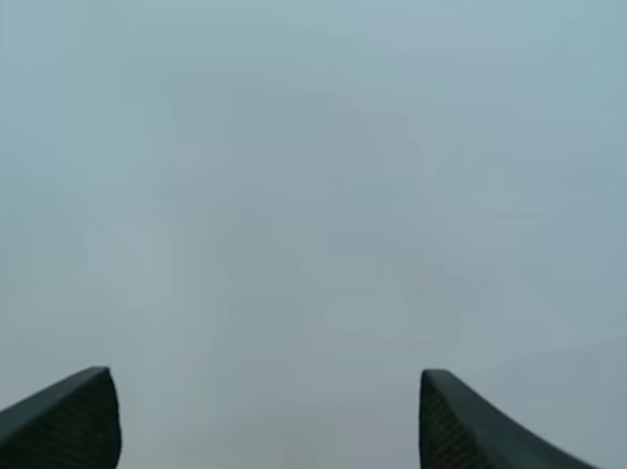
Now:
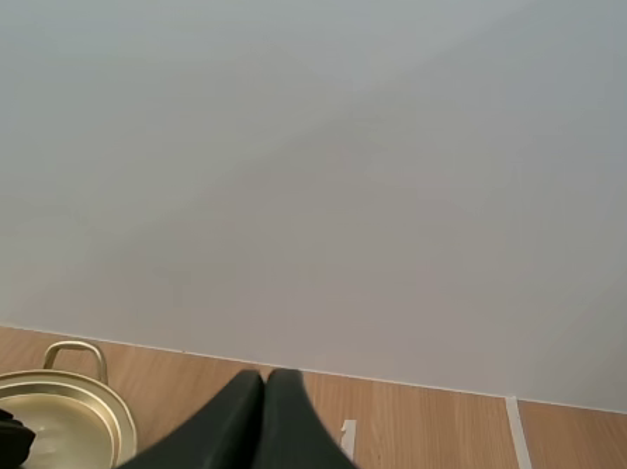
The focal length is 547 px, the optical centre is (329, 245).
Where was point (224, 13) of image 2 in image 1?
[342, 219]
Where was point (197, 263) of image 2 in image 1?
out of view
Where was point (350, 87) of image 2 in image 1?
[508, 342]
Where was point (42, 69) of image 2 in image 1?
[112, 238]
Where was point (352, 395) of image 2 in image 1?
out of view
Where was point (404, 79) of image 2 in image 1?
[595, 349]
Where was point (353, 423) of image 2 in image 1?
out of view
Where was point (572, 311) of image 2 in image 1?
out of view
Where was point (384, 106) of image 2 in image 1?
[556, 375]
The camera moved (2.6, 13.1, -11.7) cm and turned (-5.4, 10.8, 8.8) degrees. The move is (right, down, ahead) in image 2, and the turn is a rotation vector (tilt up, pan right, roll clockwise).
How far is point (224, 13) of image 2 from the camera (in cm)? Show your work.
Match in image 1: (342, 219)
Lens distortion: small
Corrected for the turn = (342, 219) rotated by (5.4, -10.8, -8.8) degrees = (230, 173)
Parallax in y = 173 − 13 = 160 px
Pixels from centre = 173 − 245 = -72 px
Depth = (focal length × move down − pixels from centre × move ahead) / parallax = (547 × 13.1 − (-72) × (-11.7)) / 160 = (7165.7 − 842.4) / 160 = 6323.3 / 160 = 39.5 cm
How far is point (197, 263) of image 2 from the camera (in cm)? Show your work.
Match in image 1: out of view, so can't triangulate
Estimated depth ≈ 52.0 cm
